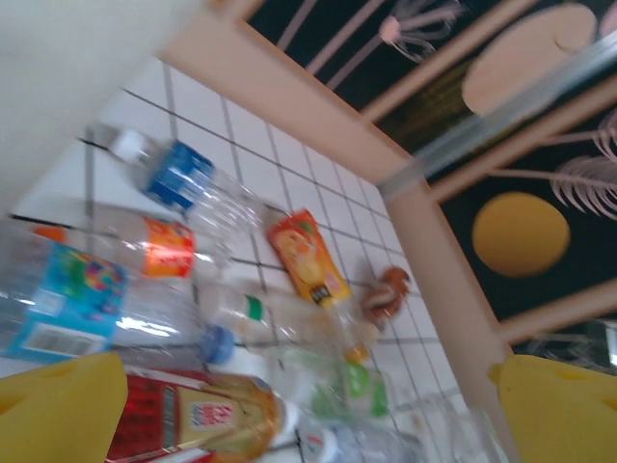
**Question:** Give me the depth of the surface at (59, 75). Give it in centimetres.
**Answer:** 12 cm

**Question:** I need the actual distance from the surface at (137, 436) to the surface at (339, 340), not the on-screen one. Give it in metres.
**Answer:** 0.27 m

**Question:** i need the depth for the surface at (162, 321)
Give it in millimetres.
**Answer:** 292 mm

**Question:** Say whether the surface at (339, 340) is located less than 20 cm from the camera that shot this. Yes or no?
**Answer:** No

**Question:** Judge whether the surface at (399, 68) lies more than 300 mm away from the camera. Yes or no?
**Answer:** Yes

